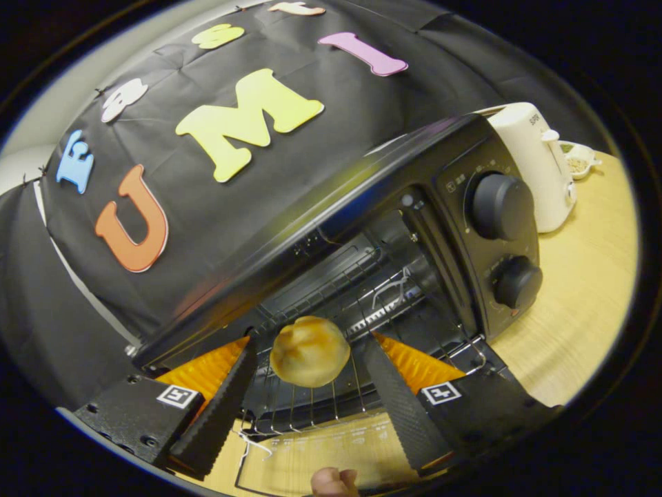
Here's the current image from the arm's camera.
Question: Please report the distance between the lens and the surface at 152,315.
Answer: Depth: 52.5 cm.

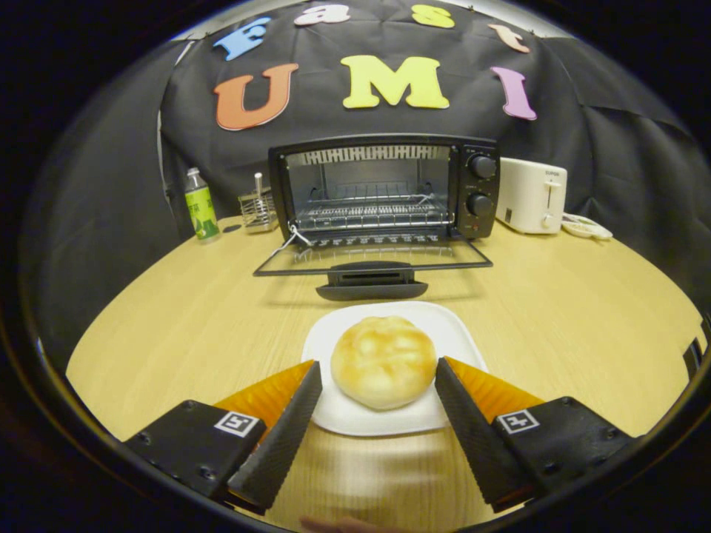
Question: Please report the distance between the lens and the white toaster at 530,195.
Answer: Depth: 33.6 cm.

